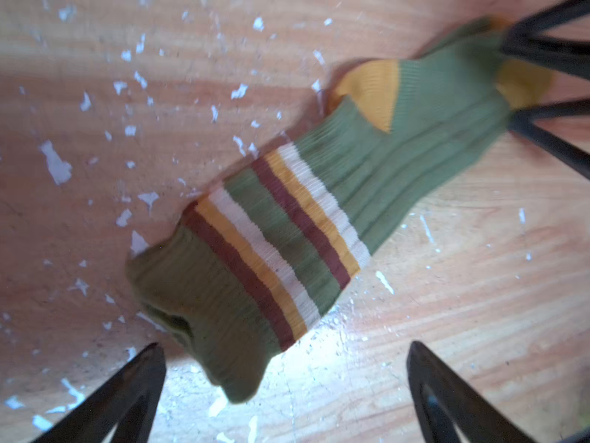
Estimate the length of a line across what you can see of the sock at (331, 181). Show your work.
Physical span ≈ 30.7 cm
Edges: (178, 341), (488, 19)
Span in pixels = √((488 − 178)² + (341 − 19)²) = 447 px
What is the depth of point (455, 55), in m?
0.184
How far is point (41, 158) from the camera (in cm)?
12.2
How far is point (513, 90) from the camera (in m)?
0.199
